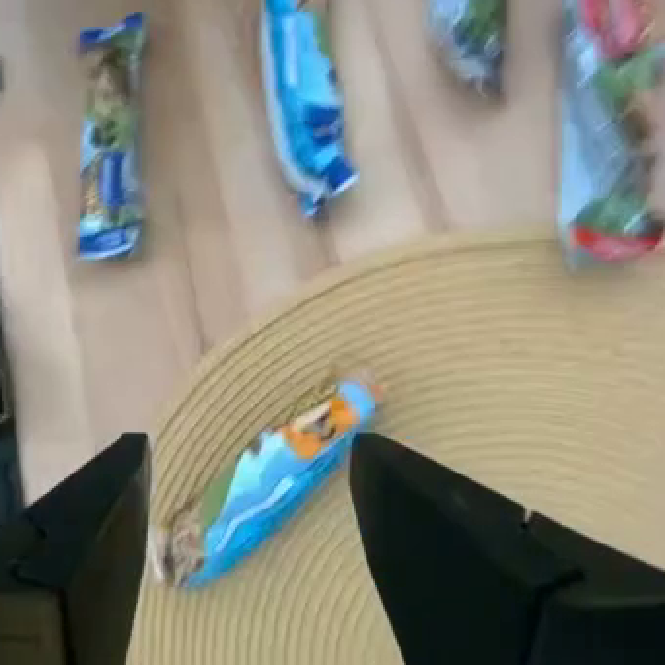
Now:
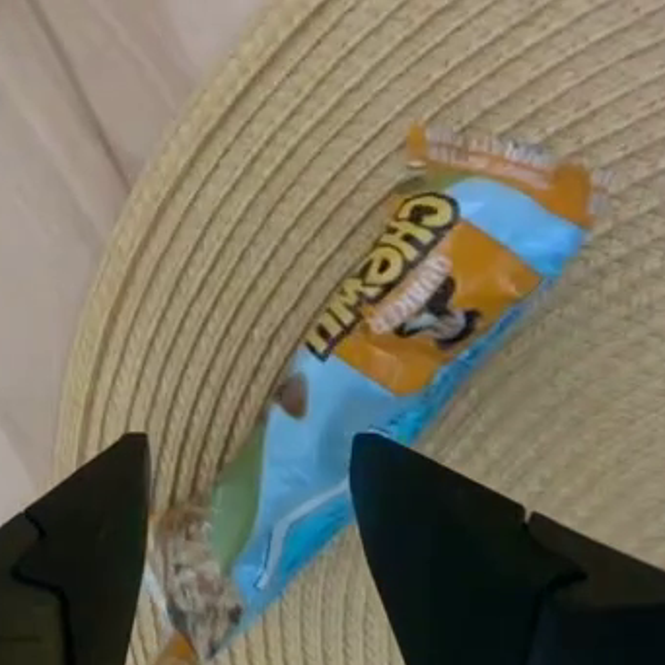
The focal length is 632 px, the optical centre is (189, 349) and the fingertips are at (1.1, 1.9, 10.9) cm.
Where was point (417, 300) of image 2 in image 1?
[313, 418]
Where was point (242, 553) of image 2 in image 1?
[212, 526]
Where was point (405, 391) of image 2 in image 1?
[303, 458]
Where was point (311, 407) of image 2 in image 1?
[260, 455]
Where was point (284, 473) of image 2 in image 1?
[242, 487]
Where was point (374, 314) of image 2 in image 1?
[295, 420]
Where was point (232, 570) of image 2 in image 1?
[205, 535]
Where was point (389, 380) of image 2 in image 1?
[297, 450]
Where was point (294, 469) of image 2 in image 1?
[247, 486]
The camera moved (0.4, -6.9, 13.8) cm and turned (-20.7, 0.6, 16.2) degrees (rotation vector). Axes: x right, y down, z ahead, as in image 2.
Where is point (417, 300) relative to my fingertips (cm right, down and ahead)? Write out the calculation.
Match in image 1: (313, 418)
Lens distortion: small
Corrected for the turn = (313, 418) rotated by (20.7, -0.6, -16.2) degrees = (292, 151)
Parallax in y = 151 - 300 = -149 px
Pixels from centre = 151 - 349 = -198 px
Depth = (focal length · move down - pixels from centre · move ahead) / parallax = (632 · (-6.9) - (-198) · 13.8) / (-149) = (-4360.8 - (-2732.4)) / (-149) = -1628.4 / (-149) = 10.9 cm
Right of the camera = (x - centre x) · depth / focal length = (417 - 189) · 10.9 / 632 = 3.9 cm
Down from the camera = (y - centre y) · depth / focal length = (300 - 349) · 10.9 / 632 = -0.8 cm
From the fingertips = (right, down, depth) - fingertips = (3.9, -0.8, 10.9) - (1.1, 1.9, 10.9) = (2.8, -2.7, 0.0) cm
If I closed now, would that point be between the fingertips? no
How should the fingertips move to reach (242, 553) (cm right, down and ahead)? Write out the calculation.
Match in image 1: (212, 526)
Lens distortion: small
Corrected for the turn = (212, 526) rotated by (20.7, -0.6, -16.2) degrees = (220, 284)
Parallax in y = 284 - 553 = -269 px
Pixels from centre = 284 - 349 = -65 px
Depth = (focal length · move down - pixels from centre · move ahead) / parallax = (632 · (-6.9) - (-65) · 13.8) / (-269) = (-4360.8 - (-897)) / (-269) = -3463.8 / (-269) = 12.9 cm
Right of the camera = (x - centre x) · depth / focal length = (242 - 189) · 12.9 / 632 = 1.1 cm
Down from the camera = (y - centre y) · depth / focal length = (553 - 349) · 12.9 / 632 = 4.2 cm
From the fingertips = (right, down, depth) - fingertips = (1.1, 4.2, 12.9) - (1.1, 1.9, 10.9) = (0.0, 2.3, 2.0) cm
If I closed now, would that point be between the fingertips? no
